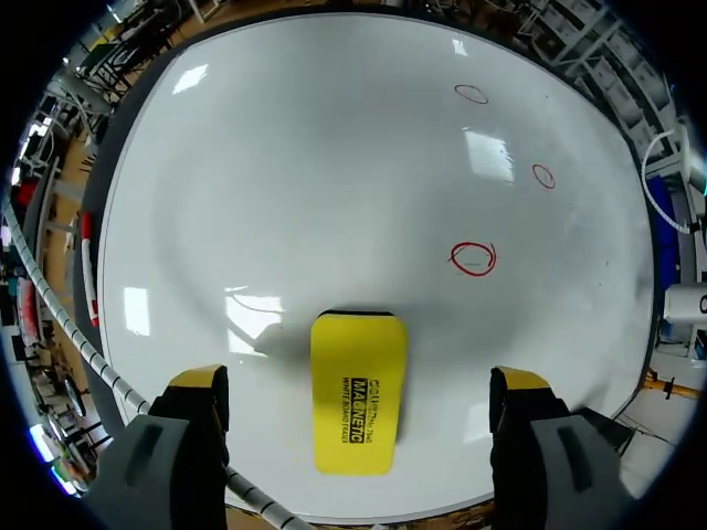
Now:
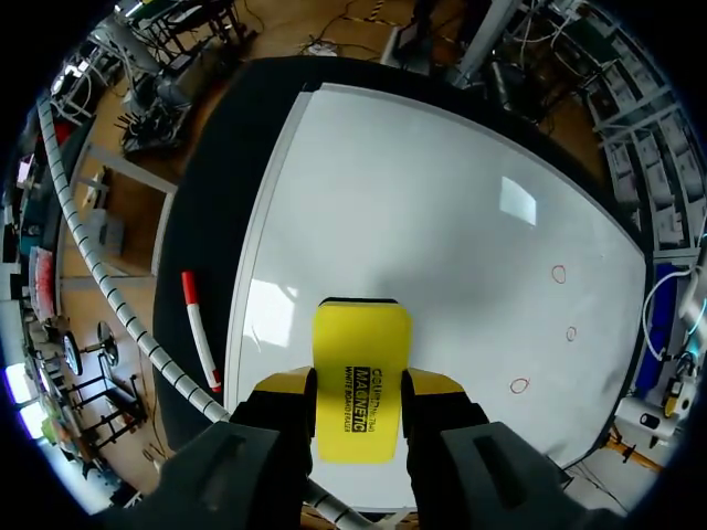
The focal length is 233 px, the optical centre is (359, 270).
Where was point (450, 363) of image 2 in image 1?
[287, 214]
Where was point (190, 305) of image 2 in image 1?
[84, 240]
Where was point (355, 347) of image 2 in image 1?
moved
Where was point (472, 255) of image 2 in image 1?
[300, 85]
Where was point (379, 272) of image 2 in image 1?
[194, 136]
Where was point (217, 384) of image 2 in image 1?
[94, 315]
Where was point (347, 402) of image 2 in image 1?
moved
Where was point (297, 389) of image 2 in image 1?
on the gripper
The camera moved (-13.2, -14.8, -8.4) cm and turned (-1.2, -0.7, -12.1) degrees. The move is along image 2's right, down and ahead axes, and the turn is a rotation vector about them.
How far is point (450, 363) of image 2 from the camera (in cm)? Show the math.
Same point in image 1: (287, 214)
Lens distortion: too large to triangulate
Estimated depth ≈ 22.3 cm
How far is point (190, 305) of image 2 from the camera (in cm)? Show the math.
Same point in image 1: (84, 240)
Lens distortion: too large to triangulate
Estimated depth ≈ 20.8 cm
